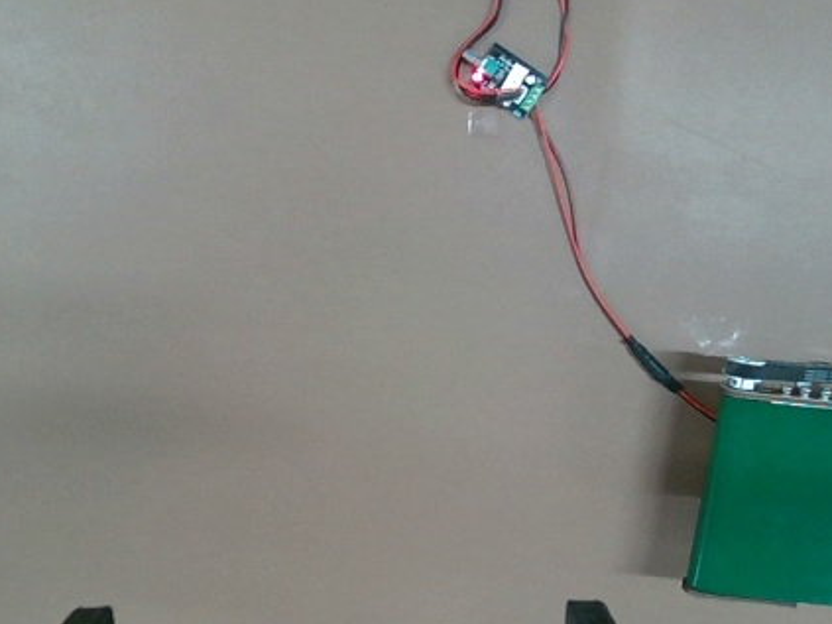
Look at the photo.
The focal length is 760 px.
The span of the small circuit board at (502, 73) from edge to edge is 34mm.
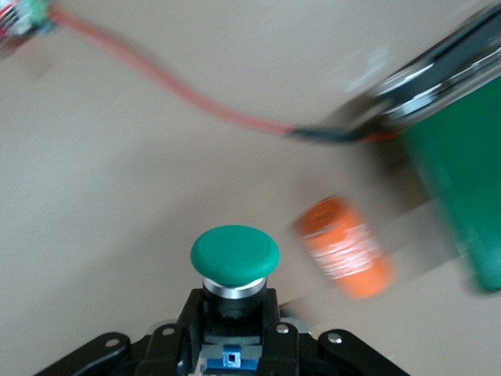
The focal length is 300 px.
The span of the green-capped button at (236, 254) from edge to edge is 40mm.
